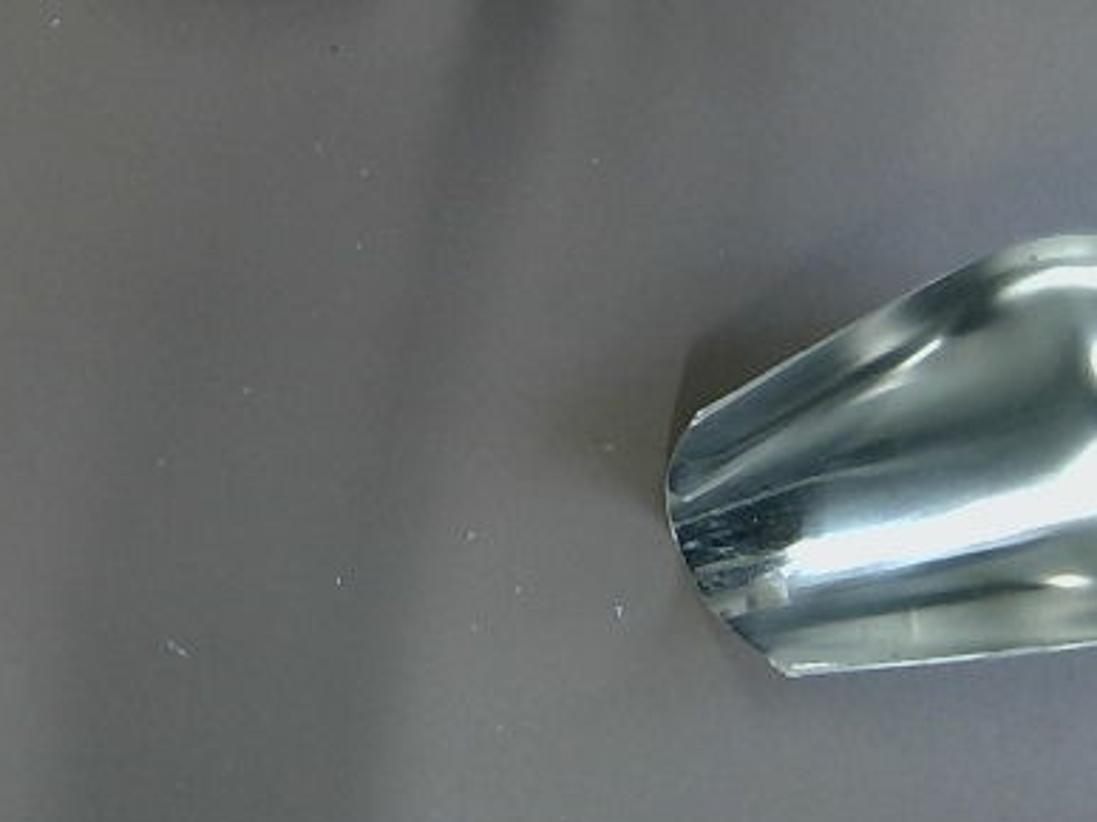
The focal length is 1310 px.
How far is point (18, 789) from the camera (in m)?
0.35
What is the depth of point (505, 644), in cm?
34.8
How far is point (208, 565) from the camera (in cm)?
35.3
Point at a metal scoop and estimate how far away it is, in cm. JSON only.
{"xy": [1053, 454], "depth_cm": 32.5}
